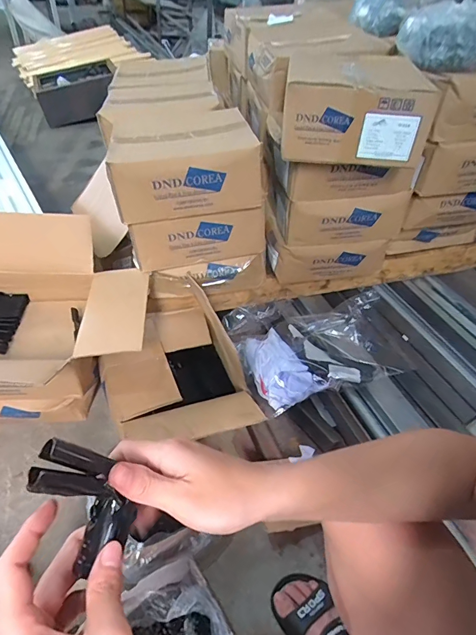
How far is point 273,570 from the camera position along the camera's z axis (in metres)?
0.751

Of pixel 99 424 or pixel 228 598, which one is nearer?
pixel 228 598

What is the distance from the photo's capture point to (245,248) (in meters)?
0.976

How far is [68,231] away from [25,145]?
5.279 ft

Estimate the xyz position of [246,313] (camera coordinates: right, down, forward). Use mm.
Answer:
(24, -11, 1057)

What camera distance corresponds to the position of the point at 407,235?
3.680ft

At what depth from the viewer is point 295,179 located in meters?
0.873

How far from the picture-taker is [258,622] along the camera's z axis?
0.694 meters

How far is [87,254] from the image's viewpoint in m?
0.960

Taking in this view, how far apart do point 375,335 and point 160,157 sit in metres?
0.673

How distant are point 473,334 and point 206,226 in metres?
0.825

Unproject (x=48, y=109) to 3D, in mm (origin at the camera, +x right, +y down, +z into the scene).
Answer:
(-1054, -1156, 2213)

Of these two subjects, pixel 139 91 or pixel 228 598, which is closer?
pixel 228 598

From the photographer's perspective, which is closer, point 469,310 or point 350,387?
point 350,387

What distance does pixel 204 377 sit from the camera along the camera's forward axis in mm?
993

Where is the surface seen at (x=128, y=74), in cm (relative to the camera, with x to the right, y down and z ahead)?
(-34.5, -76.4, 125.1)

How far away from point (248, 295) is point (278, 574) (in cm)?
67.0

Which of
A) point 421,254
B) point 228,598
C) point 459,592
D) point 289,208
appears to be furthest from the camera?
point 421,254

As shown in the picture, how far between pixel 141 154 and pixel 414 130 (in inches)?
20.63

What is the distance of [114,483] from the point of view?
28.2 cm

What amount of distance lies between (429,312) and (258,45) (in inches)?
35.17

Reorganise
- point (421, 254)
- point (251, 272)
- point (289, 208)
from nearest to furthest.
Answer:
point (289, 208) < point (251, 272) < point (421, 254)

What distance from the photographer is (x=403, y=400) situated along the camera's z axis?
97.1 centimetres
